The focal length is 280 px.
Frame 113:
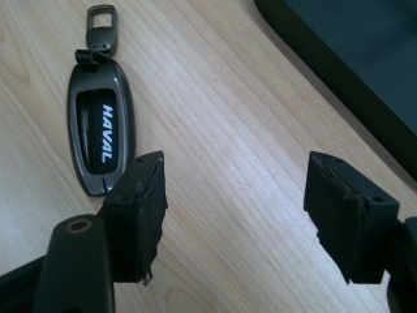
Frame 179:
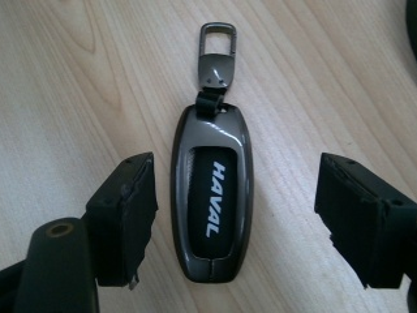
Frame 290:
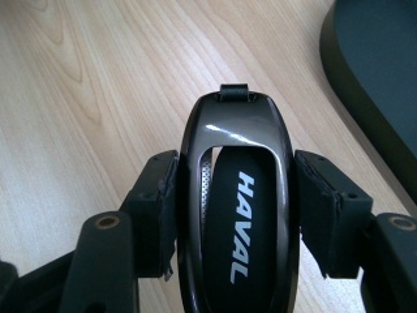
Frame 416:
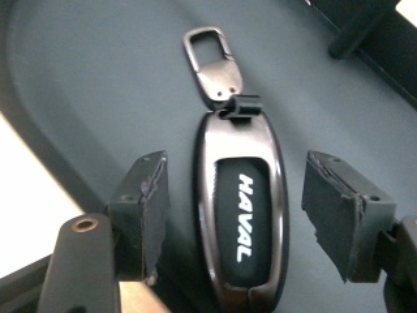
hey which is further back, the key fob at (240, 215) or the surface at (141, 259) The key fob at (240, 215).
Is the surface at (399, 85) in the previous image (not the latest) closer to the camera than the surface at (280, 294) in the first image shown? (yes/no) No.
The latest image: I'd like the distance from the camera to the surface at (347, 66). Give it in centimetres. Approx. 14.8 cm.
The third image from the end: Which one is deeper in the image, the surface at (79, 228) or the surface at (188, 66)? The surface at (188, 66).
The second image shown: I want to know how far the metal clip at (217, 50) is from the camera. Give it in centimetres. Approx. 16.7 cm.
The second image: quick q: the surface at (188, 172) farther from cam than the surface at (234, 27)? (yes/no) No.
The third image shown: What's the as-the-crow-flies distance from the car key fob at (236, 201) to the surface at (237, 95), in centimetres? Approx. 3.8 cm.
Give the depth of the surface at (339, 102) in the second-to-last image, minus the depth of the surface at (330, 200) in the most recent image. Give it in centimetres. 13.1 cm.
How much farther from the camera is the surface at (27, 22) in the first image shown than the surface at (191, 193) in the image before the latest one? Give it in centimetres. 12.3 cm.
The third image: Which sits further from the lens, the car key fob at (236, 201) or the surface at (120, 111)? The surface at (120, 111).
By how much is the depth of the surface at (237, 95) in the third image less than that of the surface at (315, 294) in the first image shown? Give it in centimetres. 6.8 cm.
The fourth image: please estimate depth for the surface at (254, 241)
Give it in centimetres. Approx. 9.8 cm.
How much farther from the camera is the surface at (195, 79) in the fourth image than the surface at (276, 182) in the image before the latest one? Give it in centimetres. 6.0 cm.
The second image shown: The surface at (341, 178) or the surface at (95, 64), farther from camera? The surface at (95, 64).
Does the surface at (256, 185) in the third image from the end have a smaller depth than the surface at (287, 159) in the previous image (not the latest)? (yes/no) No.
